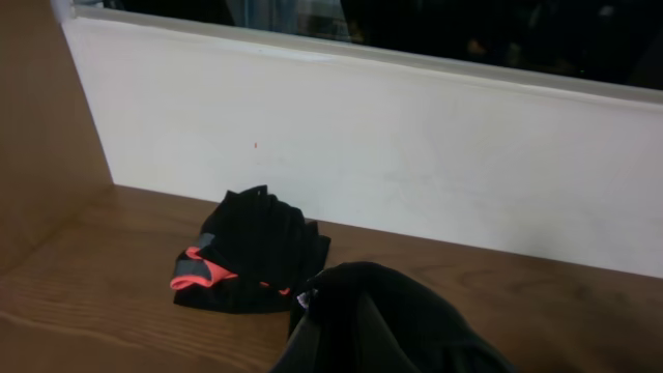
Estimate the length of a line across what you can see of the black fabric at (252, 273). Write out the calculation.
True size ≈ 20.7 cm
Edge pixels: (237, 312), (280, 201)
Apparent size = √((280 − 237)² + (312 − 201)²) = 119 px
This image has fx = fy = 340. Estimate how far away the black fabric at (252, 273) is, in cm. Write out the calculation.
Distance = focal length × true size ÷ apparent size = 340 × 20.7 ÷ 119 = 59.1 cm
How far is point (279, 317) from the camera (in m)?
0.565
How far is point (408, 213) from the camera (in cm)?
73.3
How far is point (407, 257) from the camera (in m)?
0.713
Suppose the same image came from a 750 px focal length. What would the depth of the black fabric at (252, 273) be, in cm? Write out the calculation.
Distance = focal length × true size ÷ apparent size = 750 × 20.7 ÷ 119 = 130.5 cm
